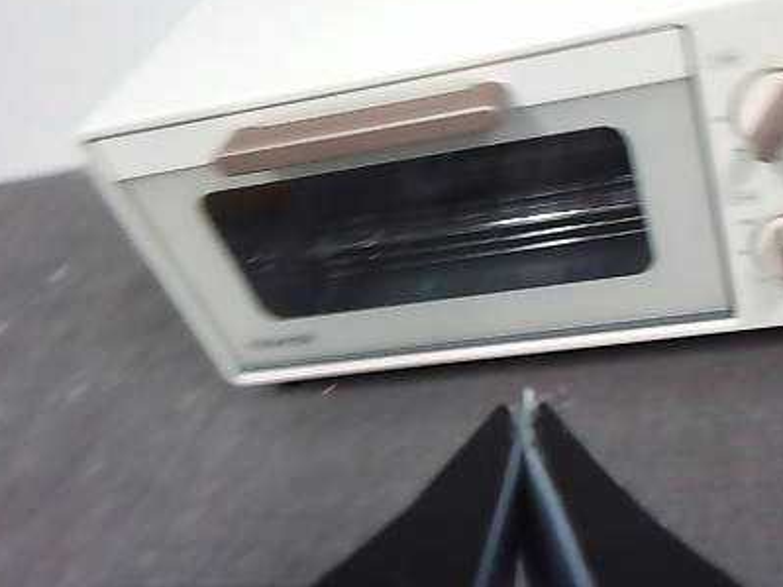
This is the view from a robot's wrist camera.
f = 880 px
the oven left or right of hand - left
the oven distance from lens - 41.2 cm
